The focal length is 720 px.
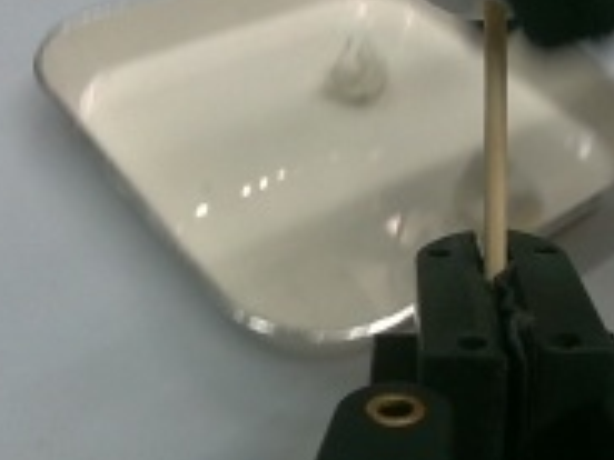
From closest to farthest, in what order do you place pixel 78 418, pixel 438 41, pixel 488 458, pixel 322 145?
pixel 488 458 → pixel 78 418 → pixel 322 145 → pixel 438 41

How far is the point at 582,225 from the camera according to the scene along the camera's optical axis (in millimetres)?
208

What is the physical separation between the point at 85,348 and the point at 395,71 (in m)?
0.142

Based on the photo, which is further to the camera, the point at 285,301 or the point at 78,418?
the point at 285,301

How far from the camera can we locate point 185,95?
244mm

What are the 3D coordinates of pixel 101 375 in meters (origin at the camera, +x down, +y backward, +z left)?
(0.034, -0.174, 0.047)

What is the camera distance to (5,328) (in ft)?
0.600

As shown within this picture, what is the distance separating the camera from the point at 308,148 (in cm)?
22.7

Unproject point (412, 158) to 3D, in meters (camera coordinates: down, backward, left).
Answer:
(-0.022, -0.225, -0.033)

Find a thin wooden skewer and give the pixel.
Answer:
(495,121)

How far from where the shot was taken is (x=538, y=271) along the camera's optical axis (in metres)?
0.093

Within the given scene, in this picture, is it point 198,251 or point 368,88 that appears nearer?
point 198,251

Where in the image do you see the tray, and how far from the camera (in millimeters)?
(211, 185), 215 millimeters

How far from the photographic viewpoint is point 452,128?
0.773 ft

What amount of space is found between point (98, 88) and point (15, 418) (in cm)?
11.6

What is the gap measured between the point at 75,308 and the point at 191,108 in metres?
0.081

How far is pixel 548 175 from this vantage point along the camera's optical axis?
220 mm

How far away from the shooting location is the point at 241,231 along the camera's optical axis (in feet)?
0.665
